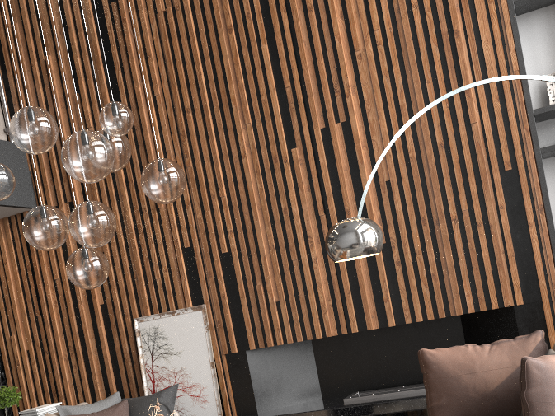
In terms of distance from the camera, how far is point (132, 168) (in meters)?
6.41

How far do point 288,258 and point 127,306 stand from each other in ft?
5.18

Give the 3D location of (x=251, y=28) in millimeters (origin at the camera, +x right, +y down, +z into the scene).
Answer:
(-209, -1405, 6051)

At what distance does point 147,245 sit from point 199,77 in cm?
148

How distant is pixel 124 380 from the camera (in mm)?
6314

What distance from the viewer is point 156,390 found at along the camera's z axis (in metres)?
6.10

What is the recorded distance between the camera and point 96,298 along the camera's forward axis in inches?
254

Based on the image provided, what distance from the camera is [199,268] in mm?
6100

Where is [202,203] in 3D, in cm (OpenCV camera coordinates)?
(-63, -4, 615)

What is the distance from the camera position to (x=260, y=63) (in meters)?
6.01

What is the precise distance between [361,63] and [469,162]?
112cm

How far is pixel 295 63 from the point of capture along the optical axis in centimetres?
589

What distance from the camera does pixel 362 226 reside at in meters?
3.88

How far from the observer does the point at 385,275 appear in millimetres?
5528

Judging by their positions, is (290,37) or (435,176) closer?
(435,176)

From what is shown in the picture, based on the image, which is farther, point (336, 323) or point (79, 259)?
point (336, 323)

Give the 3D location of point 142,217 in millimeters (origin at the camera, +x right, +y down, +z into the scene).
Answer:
(-1185, 81, 6351)

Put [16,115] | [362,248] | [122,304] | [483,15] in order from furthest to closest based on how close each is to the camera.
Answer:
[122,304], [483,15], [362,248], [16,115]

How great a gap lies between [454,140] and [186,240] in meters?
2.30

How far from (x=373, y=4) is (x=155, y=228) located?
249 centimetres

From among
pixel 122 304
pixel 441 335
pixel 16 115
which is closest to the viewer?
pixel 16 115

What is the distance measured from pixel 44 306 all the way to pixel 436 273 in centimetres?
363

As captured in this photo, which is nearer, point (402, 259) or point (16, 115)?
point (16, 115)
